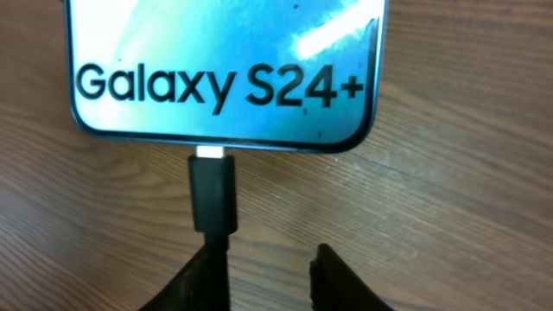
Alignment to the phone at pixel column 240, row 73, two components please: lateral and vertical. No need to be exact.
Left by 1 cm, then up by 6 cm
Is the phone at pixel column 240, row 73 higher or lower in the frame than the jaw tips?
Higher
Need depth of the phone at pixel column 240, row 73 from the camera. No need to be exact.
6 cm
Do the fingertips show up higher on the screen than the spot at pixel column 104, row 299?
Yes
